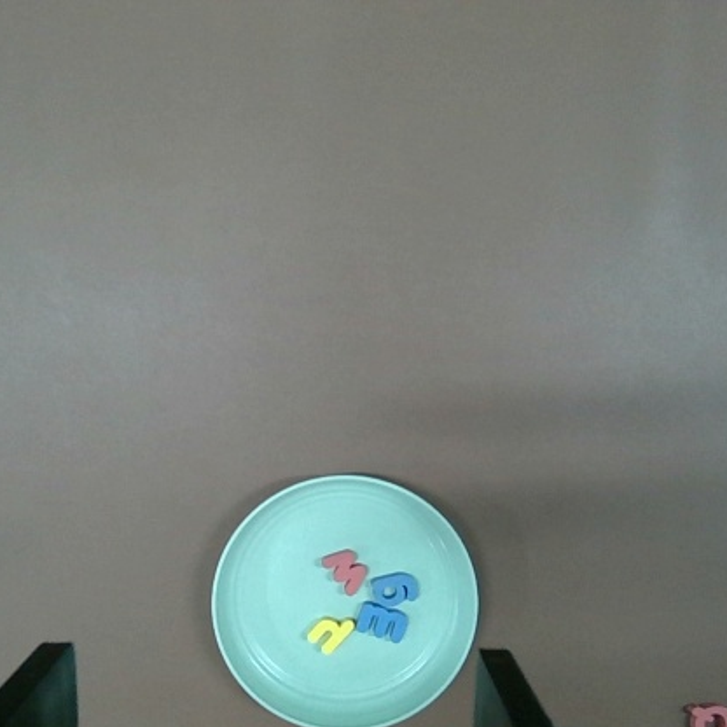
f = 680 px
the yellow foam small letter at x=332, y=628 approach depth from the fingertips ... 0.351 metres
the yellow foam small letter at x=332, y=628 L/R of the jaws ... right
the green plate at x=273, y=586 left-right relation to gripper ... left
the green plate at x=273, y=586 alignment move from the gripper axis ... 0.026 metres left, 0.093 metres down
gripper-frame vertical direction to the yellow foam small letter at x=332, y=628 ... down
